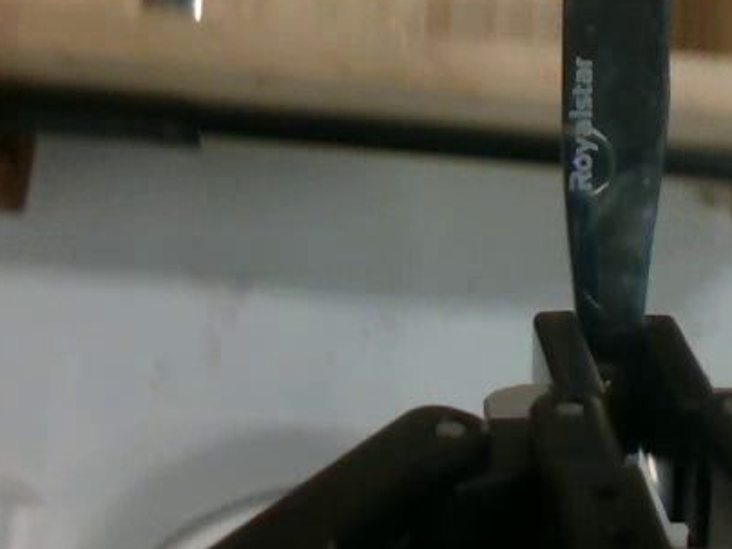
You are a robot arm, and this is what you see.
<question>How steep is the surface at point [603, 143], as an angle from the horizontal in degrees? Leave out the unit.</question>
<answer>20</answer>
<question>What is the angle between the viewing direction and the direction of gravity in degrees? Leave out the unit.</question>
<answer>8</answer>
